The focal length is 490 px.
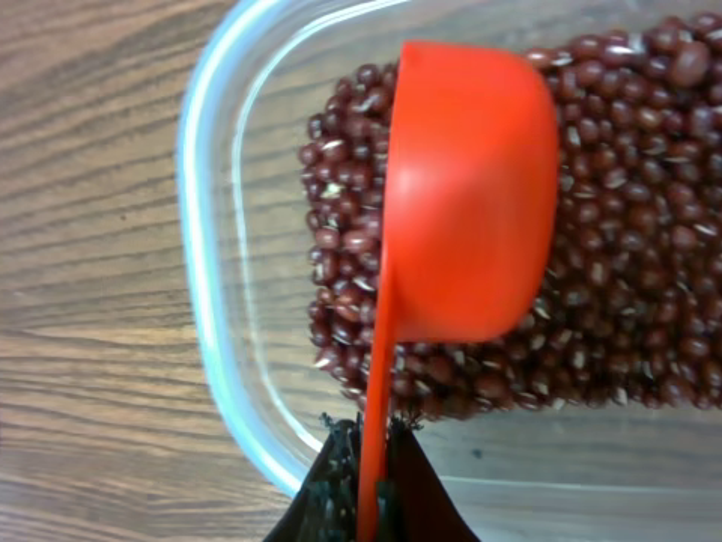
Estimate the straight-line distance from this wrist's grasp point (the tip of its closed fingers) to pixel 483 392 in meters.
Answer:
0.038

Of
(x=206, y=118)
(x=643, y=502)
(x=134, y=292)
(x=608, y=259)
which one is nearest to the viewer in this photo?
(x=608, y=259)

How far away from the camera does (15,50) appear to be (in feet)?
0.684

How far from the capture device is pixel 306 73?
6.71 inches

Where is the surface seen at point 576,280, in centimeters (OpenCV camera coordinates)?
(5.6, 0.3, 12.3)

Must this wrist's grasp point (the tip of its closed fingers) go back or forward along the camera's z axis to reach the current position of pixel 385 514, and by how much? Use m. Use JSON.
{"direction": "back", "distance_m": 0.031}

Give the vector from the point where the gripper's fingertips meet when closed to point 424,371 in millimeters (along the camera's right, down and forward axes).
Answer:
(12, -9, 29)

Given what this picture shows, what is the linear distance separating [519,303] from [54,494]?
9.34 inches

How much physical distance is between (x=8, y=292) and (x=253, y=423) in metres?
0.132

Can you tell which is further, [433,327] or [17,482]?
[17,482]

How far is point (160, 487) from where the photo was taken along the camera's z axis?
0.211 meters

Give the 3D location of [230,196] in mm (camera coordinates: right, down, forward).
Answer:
(-48, -28, 184)

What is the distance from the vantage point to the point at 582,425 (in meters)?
0.154

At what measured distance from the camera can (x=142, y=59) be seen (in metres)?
0.190

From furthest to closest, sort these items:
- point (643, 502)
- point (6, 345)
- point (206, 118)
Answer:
point (6, 345), point (206, 118), point (643, 502)

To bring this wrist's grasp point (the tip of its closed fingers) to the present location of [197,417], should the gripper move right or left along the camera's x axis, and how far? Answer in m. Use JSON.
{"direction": "left", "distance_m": 0.070}

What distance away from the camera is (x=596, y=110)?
0.117 meters

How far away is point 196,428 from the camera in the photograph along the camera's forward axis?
0.661ft

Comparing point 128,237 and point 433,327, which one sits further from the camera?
point 128,237

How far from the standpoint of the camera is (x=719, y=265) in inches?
4.46

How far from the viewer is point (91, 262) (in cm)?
20.9

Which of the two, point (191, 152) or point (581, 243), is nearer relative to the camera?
point (581, 243)

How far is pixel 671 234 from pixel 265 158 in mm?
132

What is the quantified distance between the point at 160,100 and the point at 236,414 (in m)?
0.124

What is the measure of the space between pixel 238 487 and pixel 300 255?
0.098 m

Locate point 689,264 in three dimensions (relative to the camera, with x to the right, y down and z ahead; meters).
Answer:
(0.082, -0.002, 0.116)

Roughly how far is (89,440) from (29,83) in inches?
6.08
